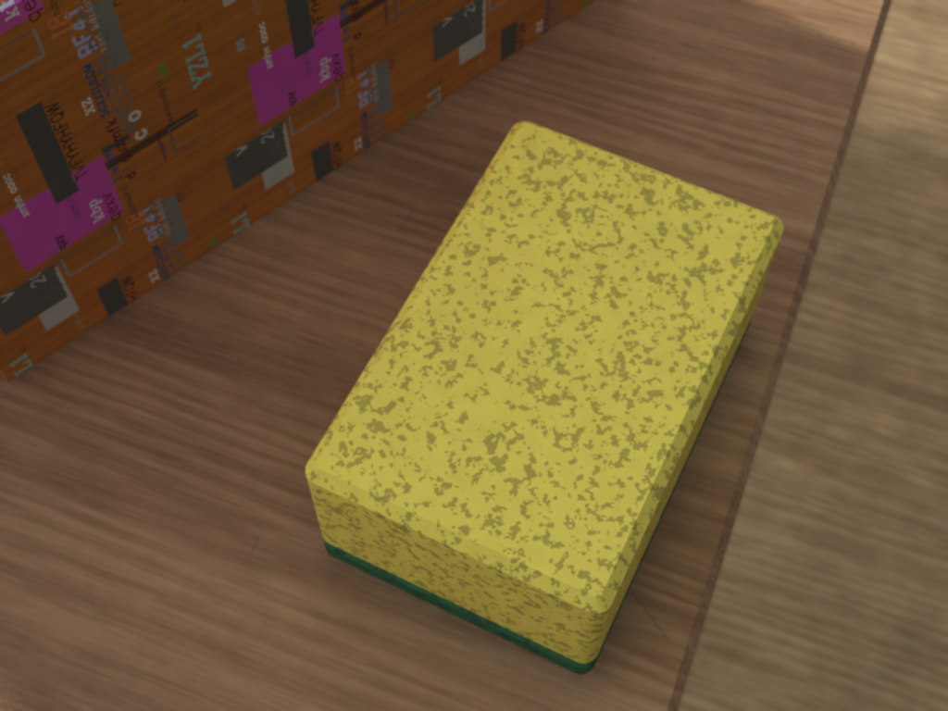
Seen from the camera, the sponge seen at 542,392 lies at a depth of 22.9 centimetres.
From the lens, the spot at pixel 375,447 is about 22.3 centimetres away.
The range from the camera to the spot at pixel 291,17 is 25.2 centimetres.
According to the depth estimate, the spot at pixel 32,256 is 25.0 centimetres from the camera.
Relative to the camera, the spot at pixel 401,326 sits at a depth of 23.5 centimetres.
